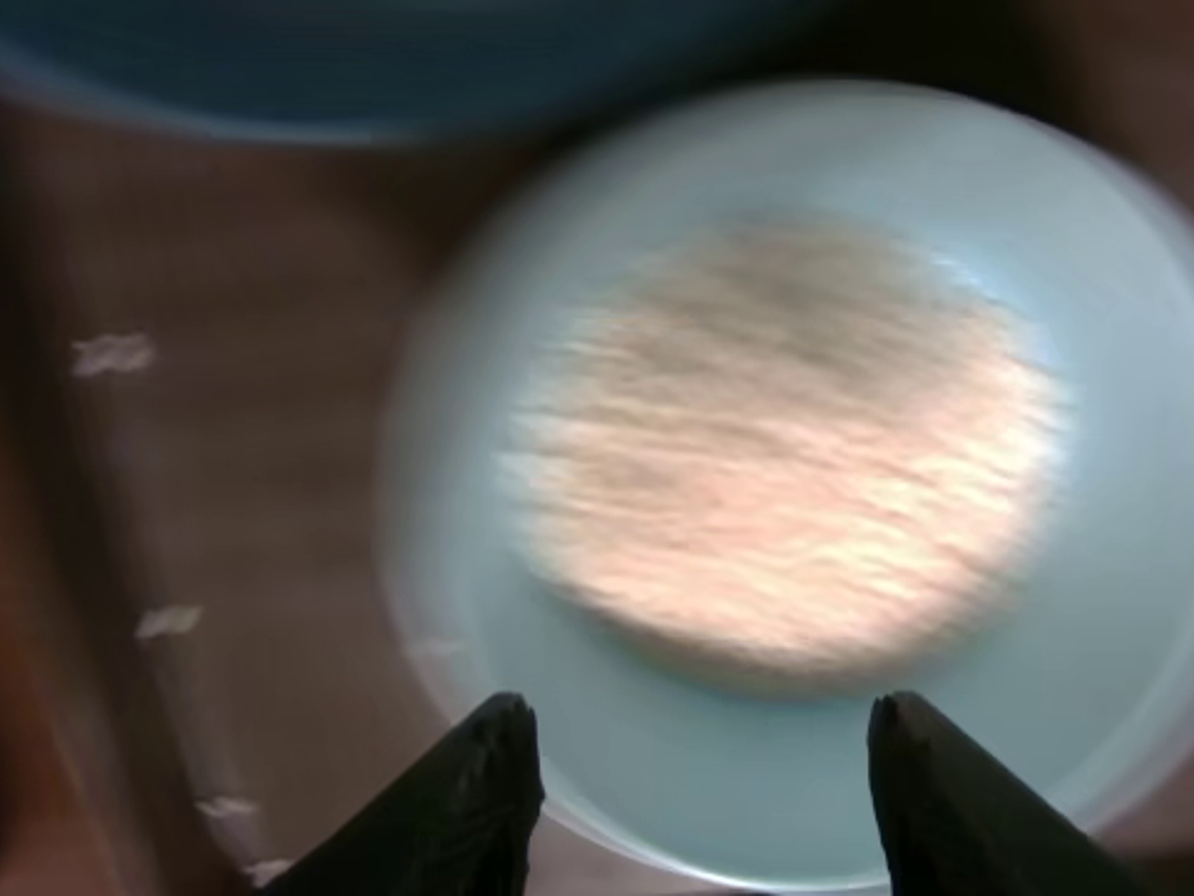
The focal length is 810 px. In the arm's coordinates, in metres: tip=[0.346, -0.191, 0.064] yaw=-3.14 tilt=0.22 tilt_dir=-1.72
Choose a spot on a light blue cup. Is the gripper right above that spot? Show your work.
Light blue cup: at (702, 775)
Where the gripper would land: (679, 556)
Error right in the picture ≈ 0.004 m
Error up in the picture ≈ -0.035 m
Picture right, in the arm's axes = (cos(yaw), sin(yaw)) = (cos(-3.14), sin(-3.14)) = (-1.000, -0.002)
Picture up, in the arm's axes = (-sin(yaw), cos(yaw)) = (0.002, -1.000)
Move = error right × picture right + error up × picture up = 0.004 × (-1.000, -0.002) + (-0.035) × (0.002, -1.000) = (-0.004, 0.035) m
Target = tip + move = (0.346, -0.191) + (-0.004, 0.035) = (0.342, -0.156) m
Distance to move = √((-0.004)² + 0.035²) = 0.035 m
Lined up (within 0.02 m)? 0.035 ≥ 0.02, so no
